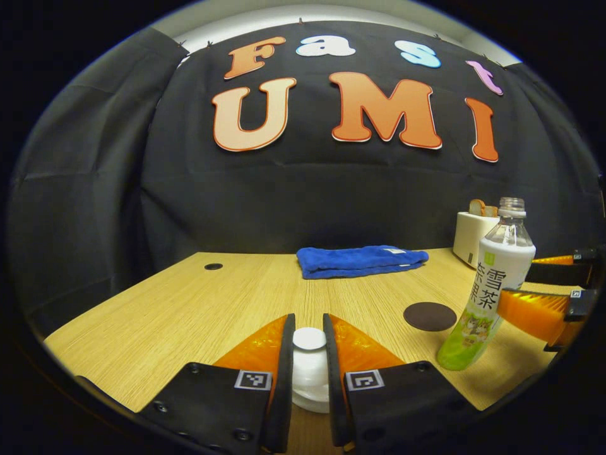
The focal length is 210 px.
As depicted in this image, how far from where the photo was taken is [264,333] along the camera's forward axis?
0.113 metres

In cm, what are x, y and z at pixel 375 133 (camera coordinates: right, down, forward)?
(21.9, -32.4, 52.1)

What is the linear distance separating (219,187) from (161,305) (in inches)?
19.00

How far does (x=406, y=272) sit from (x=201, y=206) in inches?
28.45

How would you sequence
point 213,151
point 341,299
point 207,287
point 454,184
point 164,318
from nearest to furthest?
1. point 164,318
2. point 341,299
3. point 207,287
4. point 454,184
5. point 213,151

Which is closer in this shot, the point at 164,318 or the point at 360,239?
the point at 164,318

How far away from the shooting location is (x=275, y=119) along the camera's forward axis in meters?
0.566

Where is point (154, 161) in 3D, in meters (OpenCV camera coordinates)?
(-0.592, -0.300, 0.604)

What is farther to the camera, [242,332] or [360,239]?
[360,239]

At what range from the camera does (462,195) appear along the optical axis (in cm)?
53.0

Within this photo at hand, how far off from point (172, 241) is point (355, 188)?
29.19 inches

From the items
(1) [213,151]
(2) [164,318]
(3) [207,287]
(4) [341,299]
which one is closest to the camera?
(2) [164,318]

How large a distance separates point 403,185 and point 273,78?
24.20 inches

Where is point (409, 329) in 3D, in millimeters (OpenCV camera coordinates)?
(169, 182, 248)

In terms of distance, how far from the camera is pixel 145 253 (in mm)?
643

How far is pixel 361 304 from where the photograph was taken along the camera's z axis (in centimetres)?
35.4

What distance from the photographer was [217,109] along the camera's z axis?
22.74 inches

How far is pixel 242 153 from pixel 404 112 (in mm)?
550

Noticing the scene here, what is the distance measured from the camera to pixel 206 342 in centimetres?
23.5

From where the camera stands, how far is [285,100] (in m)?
0.541

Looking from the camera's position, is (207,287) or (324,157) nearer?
(207,287)

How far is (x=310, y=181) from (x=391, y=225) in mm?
300

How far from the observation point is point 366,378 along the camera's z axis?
0.199 feet
